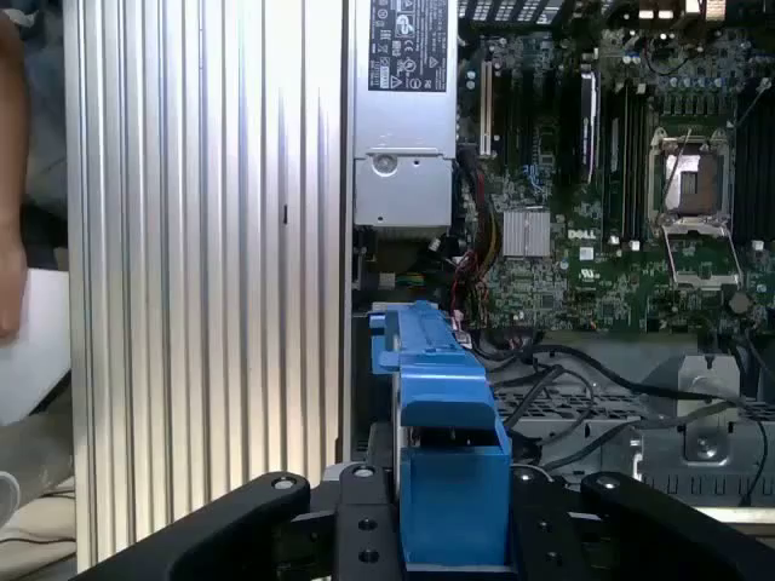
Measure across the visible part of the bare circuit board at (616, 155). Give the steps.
True size ≈ 28.0 cm
Opposite edges: (616, 30), (616, 329)
Size in pixels = 329 − 30 = 299 px
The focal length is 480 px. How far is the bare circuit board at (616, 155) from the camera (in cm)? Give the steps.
Depth = focal length × true size ÷ size in pixels = 480 × 28.0 ÷ 299 = 44.9 cm
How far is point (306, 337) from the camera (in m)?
0.473
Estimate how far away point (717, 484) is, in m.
0.382
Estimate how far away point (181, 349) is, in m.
0.469
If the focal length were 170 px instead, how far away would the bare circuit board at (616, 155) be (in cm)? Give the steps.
Depth = focal length × true size ÷ size in pixels = 170 × 28.0 ÷ 299 = 15.9 cm
